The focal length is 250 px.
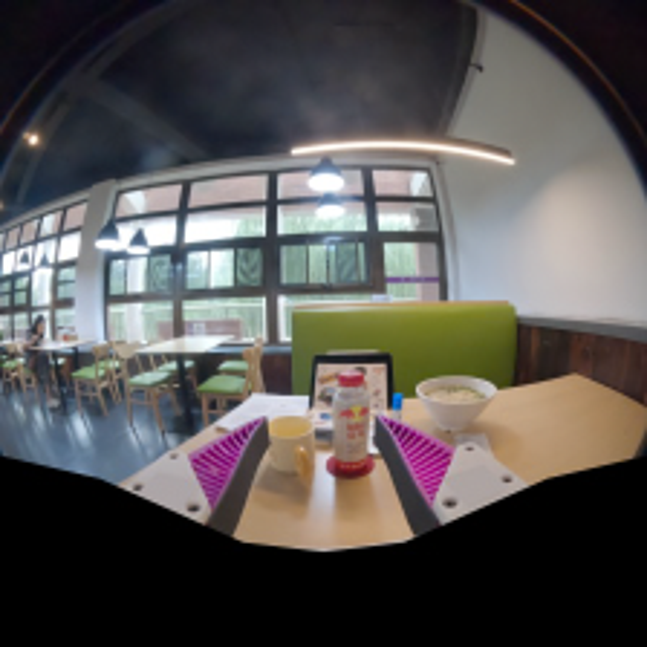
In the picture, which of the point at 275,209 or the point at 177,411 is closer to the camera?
the point at 177,411

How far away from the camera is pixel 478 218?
6.569 feet

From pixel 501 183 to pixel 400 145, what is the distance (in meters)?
1.157

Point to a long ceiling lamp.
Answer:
(400, 148)

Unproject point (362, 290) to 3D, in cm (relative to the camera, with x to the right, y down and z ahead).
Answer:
(46.9, -39.9, 313.2)

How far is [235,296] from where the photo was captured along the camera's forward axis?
3127 millimetres

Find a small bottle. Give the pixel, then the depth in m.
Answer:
(350, 426), 0.379 m

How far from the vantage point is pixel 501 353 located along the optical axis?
1143mm

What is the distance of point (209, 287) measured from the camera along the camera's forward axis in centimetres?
308.6

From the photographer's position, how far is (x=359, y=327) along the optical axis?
128.3 centimetres

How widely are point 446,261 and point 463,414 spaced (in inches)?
118.15

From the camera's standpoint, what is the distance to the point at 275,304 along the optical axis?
124.76 inches

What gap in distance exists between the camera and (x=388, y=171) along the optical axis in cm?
304.4

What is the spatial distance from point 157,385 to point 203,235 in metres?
2.119

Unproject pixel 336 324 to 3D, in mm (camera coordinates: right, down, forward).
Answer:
(59, 15, 1309)

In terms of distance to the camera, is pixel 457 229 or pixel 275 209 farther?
pixel 275 209

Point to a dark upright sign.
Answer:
(330, 376)

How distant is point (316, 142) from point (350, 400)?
1184 mm

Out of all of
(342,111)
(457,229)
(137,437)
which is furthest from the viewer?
(457,229)

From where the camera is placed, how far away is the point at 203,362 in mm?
2876

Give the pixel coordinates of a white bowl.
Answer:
(452, 400)
